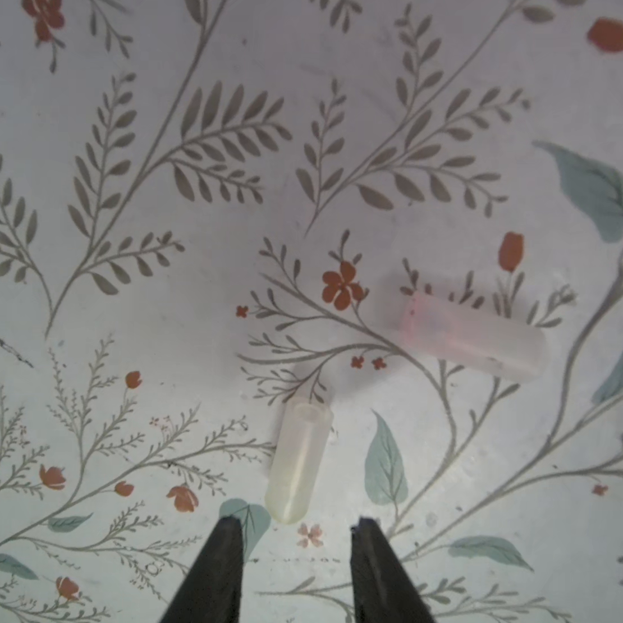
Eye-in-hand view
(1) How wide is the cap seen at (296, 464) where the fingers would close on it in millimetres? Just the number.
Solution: 16
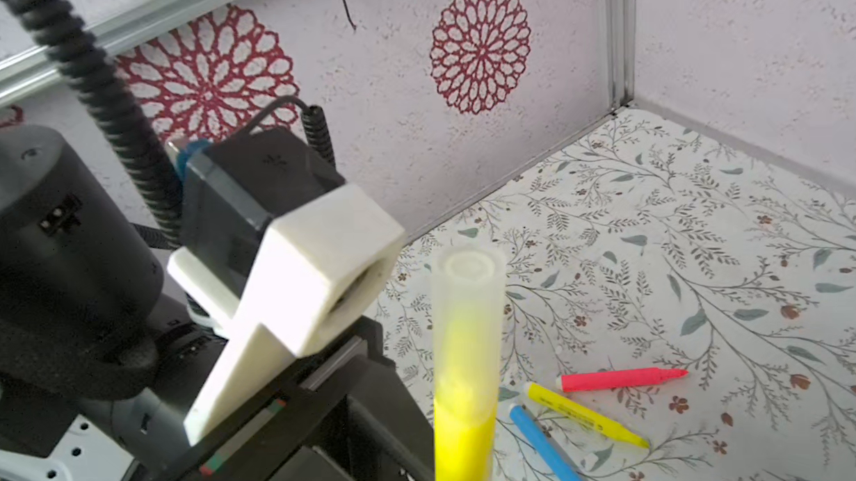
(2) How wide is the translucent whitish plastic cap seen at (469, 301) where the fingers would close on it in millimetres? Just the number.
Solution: 14
